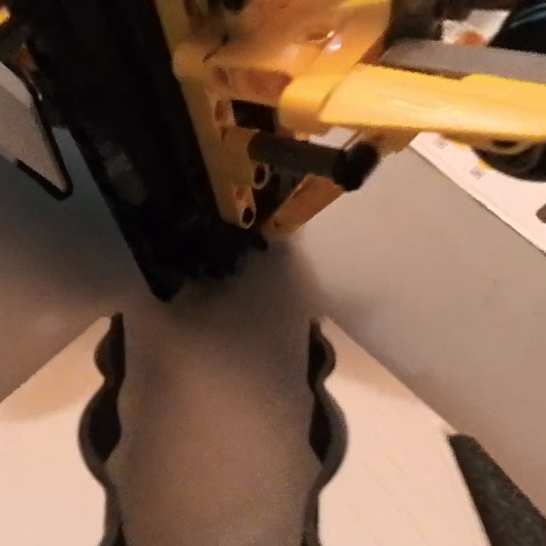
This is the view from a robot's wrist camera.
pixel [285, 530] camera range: 14.2 centimetres
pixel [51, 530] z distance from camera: 6.5 centimetres
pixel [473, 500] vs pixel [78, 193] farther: Pixel [78, 193]
